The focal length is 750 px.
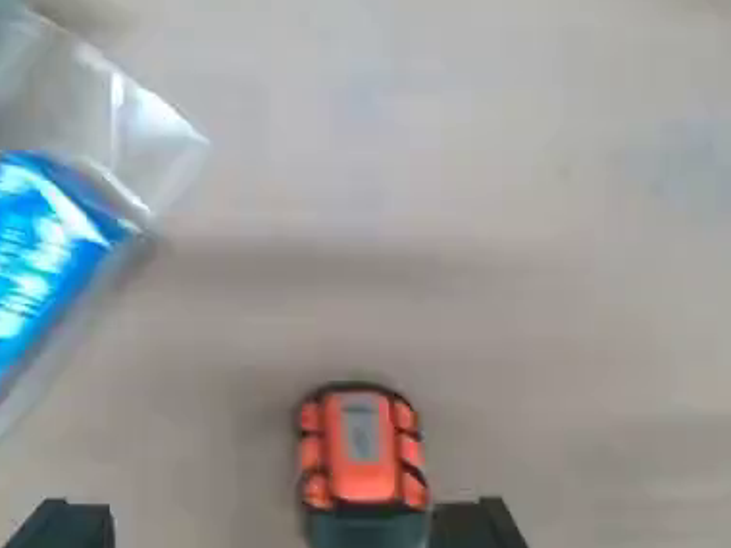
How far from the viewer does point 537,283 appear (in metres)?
0.46

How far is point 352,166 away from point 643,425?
0.25m

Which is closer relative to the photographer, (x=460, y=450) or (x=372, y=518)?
(x=372, y=518)

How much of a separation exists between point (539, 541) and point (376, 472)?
0.16 m

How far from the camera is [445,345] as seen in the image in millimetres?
457

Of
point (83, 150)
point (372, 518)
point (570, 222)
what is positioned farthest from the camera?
point (570, 222)

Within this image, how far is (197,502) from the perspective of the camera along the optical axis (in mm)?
459

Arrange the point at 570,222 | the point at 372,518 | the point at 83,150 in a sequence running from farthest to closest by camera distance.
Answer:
the point at 570,222 → the point at 83,150 → the point at 372,518

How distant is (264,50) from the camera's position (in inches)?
16.48

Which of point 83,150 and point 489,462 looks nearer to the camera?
point 83,150

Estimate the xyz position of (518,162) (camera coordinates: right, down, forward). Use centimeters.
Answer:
(8.9, -6.5, 44.3)

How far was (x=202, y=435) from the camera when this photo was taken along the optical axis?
17.79 inches

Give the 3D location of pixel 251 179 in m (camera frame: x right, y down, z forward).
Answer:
(-0.067, -0.055, 0.429)

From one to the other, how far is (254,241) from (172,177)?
60mm

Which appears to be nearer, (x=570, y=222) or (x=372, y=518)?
(x=372, y=518)

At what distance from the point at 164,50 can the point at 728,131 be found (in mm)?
332

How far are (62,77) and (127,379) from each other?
0.18 meters

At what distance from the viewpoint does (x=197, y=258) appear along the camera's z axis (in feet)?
1.42

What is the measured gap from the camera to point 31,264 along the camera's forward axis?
340 millimetres

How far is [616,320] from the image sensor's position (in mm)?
465

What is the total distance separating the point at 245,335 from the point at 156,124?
13.4cm

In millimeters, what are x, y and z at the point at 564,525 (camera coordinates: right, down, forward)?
(128, 163, 485)

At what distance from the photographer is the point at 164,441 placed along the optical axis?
450mm
